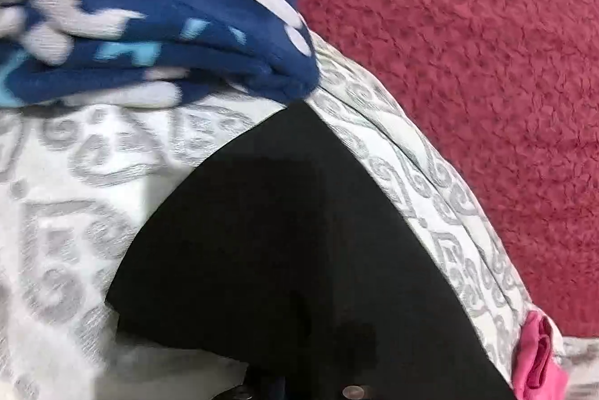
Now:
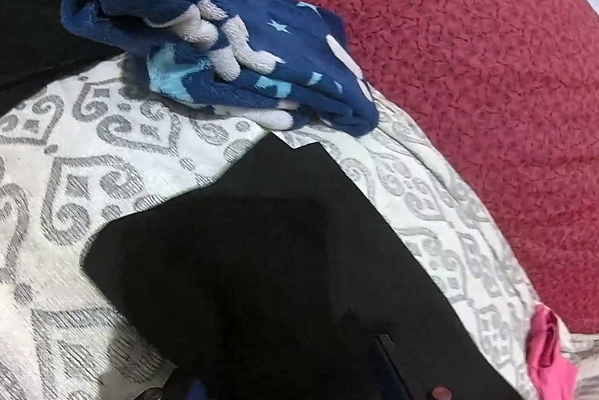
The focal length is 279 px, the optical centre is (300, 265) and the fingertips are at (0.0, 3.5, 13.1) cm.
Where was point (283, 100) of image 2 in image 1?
[155, 67]
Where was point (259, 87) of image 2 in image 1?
[105, 60]
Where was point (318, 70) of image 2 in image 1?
[202, 16]
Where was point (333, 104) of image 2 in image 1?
[232, 60]
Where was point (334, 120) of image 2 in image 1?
[248, 84]
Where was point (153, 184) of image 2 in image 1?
out of view
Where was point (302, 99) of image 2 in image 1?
[187, 61]
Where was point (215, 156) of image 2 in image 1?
[56, 169]
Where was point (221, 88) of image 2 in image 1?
[49, 77]
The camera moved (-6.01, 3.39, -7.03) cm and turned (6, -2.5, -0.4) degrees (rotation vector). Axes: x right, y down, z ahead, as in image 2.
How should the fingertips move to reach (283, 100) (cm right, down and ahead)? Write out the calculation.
Same point in image 1: (155, 67)
Lens distortion: too large to triangulate
Depth by eye ~ 18.8 cm
Right of the camera ~ -1.3 cm
Down from the camera ~ -12.8 cm
From the fingertips = (right, down, depth) - fingertips = (-1.3, -12.8, 18.8) - (0.0, 3.5, 13.1) = (-1.3, -16.3, 5.7) cm
Would the fingertips close on that exact spot? no
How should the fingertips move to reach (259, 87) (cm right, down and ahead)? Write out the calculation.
Same point in image 1: (105, 60)
Lens distortion: too large to triangulate
Depth by eye ~ 16.3 cm
Right of the camera ~ -2.8 cm
Down from the camera ~ -12.3 cm
From the fingertips = (right, down, depth) - fingertips = (-2.8, -12.3, 16.3) - (0.0, 3.5, 13.1) = (-2.8, -15.8, 3.2) cm
Would the fingertips close on that exact spot? no
